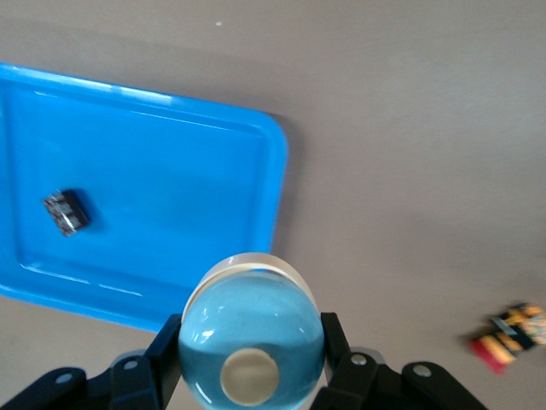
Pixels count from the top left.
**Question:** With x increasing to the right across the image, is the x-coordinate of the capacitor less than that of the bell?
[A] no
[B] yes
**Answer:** B

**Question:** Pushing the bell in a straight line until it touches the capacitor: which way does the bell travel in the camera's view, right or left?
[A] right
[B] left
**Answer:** B

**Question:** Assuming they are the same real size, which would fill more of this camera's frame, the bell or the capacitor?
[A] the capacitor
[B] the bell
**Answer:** B

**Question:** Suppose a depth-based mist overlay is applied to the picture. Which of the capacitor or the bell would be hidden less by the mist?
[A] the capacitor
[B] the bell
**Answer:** B

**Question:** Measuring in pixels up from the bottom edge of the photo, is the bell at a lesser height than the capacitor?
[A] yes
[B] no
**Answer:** A

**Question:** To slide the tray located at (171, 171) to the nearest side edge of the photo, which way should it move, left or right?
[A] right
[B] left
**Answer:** B

